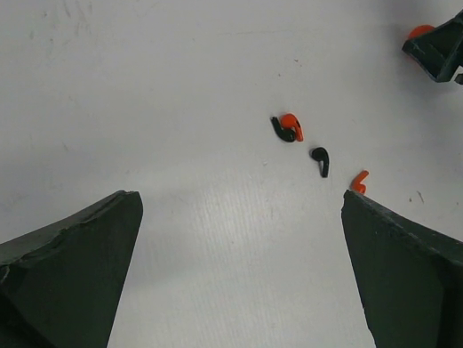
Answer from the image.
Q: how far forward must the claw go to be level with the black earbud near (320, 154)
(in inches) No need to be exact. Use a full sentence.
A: Looking down the gripper's axis, the fingertips are behind the black earbud near (320, 154) by 6 in.
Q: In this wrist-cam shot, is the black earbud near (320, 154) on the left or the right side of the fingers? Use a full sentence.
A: To reach the black earbud near (320, 154), the hand has to go right.
